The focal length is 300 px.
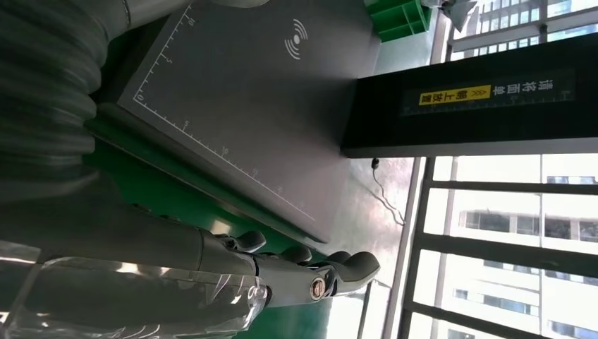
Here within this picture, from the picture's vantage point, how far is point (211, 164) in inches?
12.15

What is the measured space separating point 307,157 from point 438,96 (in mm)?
212

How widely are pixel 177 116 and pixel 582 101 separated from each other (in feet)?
1.424

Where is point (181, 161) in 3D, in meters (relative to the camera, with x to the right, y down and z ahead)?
(-0.115, -0.012, 0.299)

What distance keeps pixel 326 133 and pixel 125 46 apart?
29.2cm

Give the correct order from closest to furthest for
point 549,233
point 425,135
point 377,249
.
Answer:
point 425,135 → point 377,249 → point 549,233

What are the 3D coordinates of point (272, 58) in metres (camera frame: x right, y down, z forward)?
(-0.032, -0.142, 0.376)

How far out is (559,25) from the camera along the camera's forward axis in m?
3.531

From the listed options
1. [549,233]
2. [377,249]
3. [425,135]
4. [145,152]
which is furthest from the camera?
[549,233]

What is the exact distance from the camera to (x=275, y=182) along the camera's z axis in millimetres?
381

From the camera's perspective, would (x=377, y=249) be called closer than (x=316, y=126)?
No

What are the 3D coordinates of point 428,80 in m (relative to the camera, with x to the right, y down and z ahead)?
(0.199, -0.142, 0.464)

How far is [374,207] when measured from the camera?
68.2 centimetres

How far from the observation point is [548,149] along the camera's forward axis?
354mm

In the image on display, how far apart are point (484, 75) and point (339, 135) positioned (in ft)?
0.722

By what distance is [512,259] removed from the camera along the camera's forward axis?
8.529 feet

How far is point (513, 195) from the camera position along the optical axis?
288.1 centimetres

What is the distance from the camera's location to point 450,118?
418mm

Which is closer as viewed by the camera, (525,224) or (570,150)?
(570,150)

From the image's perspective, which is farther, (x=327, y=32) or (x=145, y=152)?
(x=327, y=32)

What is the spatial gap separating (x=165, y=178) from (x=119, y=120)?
0.079m

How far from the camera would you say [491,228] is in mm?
2848

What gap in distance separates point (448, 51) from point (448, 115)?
14.607ft
